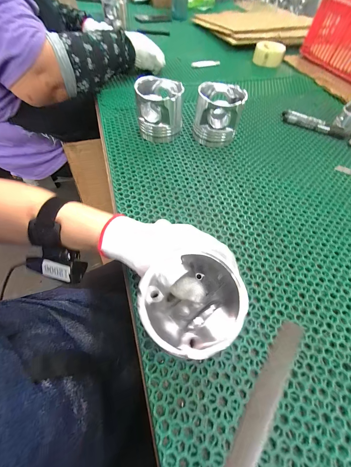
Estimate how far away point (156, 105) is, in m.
0.382
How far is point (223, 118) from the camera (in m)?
0.383
